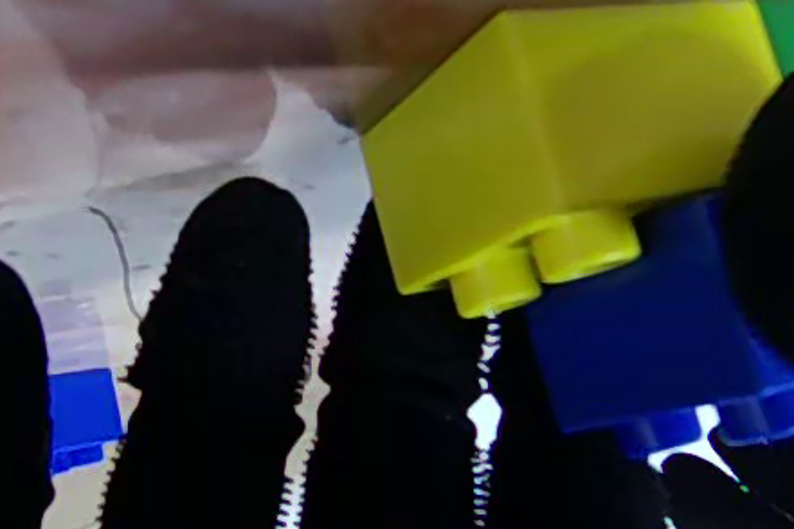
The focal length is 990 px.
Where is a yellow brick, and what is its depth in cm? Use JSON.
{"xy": [578, 119], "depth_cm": 8.5}
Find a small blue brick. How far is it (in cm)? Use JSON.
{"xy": [650, 349], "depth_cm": 9.0}
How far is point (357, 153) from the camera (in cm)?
11.6
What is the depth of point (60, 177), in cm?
10.4
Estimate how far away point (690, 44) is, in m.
0.091
